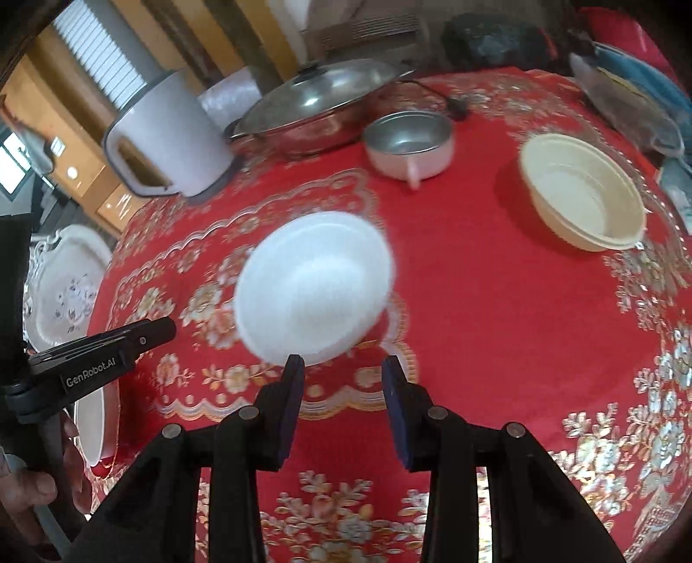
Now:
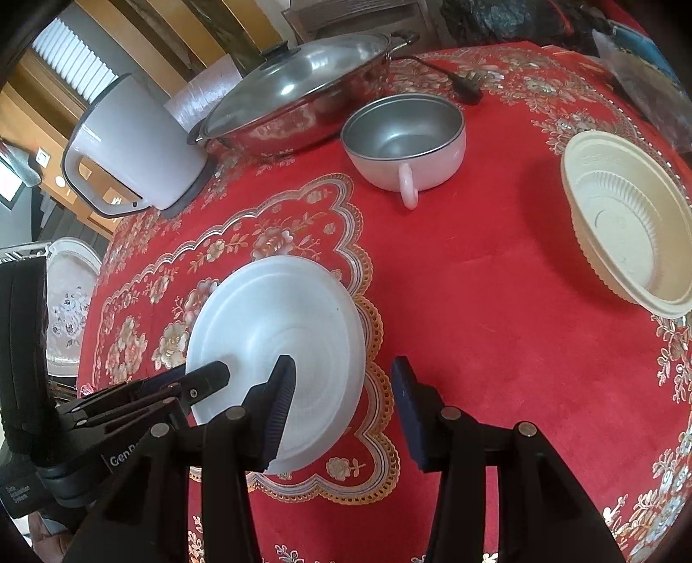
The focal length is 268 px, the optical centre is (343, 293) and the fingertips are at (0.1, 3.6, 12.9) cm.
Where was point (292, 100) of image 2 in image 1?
[323, 111]
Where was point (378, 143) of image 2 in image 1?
[391, 143]
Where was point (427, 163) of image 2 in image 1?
[427, 157]
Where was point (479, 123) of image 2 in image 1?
[465, 134]
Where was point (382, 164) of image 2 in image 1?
[395, 157]
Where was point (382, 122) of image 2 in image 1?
[394, 130]
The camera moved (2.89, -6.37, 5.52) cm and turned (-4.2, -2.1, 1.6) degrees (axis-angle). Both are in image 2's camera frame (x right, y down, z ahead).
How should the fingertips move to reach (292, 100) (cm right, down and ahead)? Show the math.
In image 1: (323, 111)
Lens distortion: too large to triangulate
Estimated depth ~ 18.5 cm
Right of the camera ~ -4.4 cm
Down from the camera ~ -16.7 cm
From the fingertips = (right, down, depth) - fingertips = (-4.4, -16.7, 18.5) - (0.1, 3.6, 12.9) = (-4.5, -20.3, 5.6) cm
Would the fingertips close on that exact spot? no
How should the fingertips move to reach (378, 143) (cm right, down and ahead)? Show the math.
In image 1: (391, 143)
Lens distortion: too large to triangulate
Estimated depth ~ 22.1 cm
Right of the camera ~ 3.3 cm
Down from the camera ~ -14.0 cm
From the fingertips = (right, down, depth) - fingertips = (3.3, -14.0, 22.1) - (0.1, 3.6, 12.9) = (3.2, -17.6, 9.2) cm
Would the fingertips close on that exact spot? no
